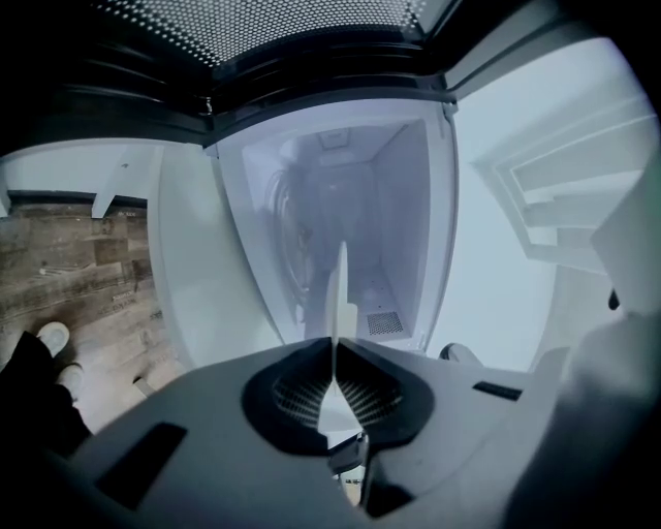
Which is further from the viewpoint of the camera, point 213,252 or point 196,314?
point 213,252

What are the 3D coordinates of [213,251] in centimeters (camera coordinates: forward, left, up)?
(13.1, 11.6, 1.1)

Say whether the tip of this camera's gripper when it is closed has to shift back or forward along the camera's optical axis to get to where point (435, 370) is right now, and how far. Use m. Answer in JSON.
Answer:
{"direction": "back", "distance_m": 0.054}

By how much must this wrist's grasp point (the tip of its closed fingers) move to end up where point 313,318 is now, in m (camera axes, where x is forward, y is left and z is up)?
(0.154, 0.040, -0.044)

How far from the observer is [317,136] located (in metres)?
0.20

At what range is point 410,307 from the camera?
0.21 m

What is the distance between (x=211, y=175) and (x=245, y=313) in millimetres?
158

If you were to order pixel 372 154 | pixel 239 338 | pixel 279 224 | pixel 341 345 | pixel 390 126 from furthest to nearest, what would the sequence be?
pixel 372 154 > pixel 279 224 > pixel 239 338 > pixel 390 126 > pixel 341 345

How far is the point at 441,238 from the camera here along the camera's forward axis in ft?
0.46

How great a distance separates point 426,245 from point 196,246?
0.22 metres

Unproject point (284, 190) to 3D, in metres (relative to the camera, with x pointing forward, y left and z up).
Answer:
(0.220, 0.072, 0.111)

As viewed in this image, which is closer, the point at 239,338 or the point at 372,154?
the point at 239,338

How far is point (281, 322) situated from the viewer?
0.21m

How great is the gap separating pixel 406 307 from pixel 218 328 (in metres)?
0.25

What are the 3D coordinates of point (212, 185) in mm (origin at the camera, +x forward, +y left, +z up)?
(124, 120, 78)

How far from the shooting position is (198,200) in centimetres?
11.1

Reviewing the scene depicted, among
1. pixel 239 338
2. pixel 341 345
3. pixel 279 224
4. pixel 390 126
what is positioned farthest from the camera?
pixel 279 224

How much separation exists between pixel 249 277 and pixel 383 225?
0.976 ft

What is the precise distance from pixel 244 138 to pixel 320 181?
24.6 centimetres

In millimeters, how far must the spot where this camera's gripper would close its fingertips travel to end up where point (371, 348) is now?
30

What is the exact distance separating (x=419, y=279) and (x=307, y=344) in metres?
0.15

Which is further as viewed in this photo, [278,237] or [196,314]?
[278,237]

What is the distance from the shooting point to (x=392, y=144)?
17.4 centimetres

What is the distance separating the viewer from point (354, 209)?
1.207 ft

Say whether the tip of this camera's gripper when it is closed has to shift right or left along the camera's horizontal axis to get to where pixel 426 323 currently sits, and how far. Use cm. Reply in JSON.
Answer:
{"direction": "right", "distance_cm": 12.6}

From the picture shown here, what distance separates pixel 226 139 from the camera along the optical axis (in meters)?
0.11

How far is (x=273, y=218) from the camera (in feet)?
0.58
